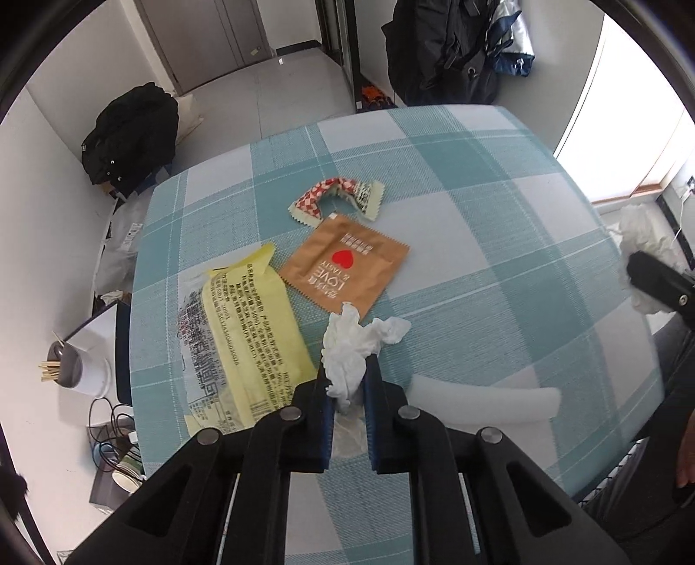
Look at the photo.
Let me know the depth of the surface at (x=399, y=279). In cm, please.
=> About 16.5 cm.
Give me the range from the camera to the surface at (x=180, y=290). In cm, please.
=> Approximately 17.7 cm.
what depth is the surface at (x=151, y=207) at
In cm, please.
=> It's about 22.0 cm away.
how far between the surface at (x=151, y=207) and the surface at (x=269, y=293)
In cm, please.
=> Close to 20.1 cm.
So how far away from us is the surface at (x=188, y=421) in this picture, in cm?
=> Somewhere near 13.9 cm.
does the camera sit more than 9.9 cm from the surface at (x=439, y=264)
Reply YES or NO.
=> YES
